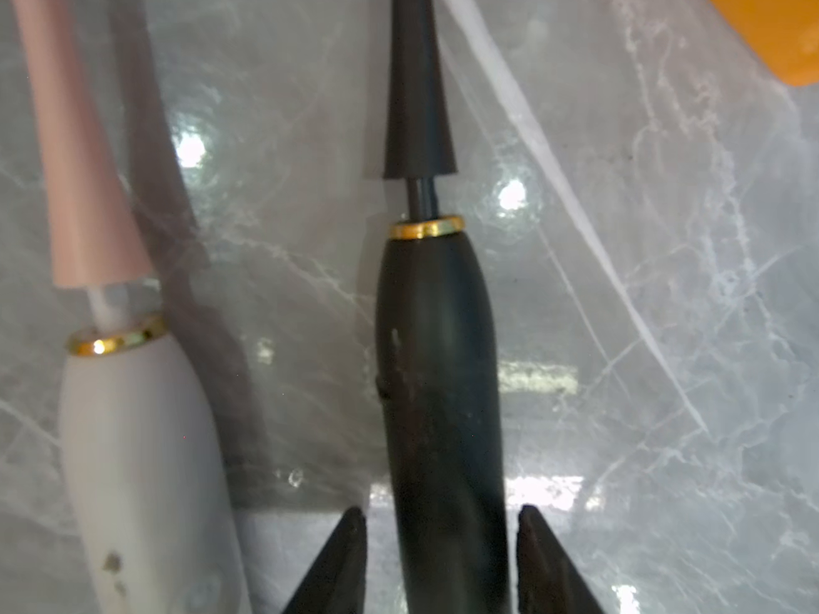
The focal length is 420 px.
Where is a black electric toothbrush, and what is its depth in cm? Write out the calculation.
Location: (434, 327)
Opposite edges: (377, 302), (487, 295)
Span in the image = sqrt((487 - 377)**2 + (302 - 295)**2) = 110 px
Actual span ~ 2.0 cm
Depth = focal length * actual span / span in the image = 420 * 2.0 / 110 = 7.6 cm
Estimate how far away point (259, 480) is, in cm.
9.8
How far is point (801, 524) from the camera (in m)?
0.124
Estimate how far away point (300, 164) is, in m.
0.084
